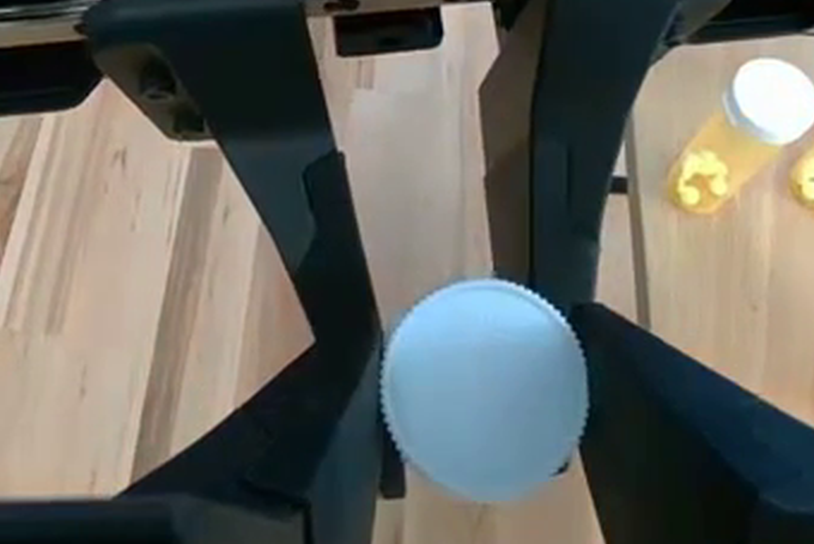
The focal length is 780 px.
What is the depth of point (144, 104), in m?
0.131
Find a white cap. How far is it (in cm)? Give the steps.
Pixel: (482, 382)
Edges: (484, 281), (484, 499)
Apparent size = 499 - 281 = 218 px
Physical size ≈ 2.7 cm
Distance = focal length * physical size / apparent size = 780 * 2.7 / 218 = 9.7 cm
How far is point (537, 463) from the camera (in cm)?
9.6
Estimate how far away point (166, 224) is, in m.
0.424
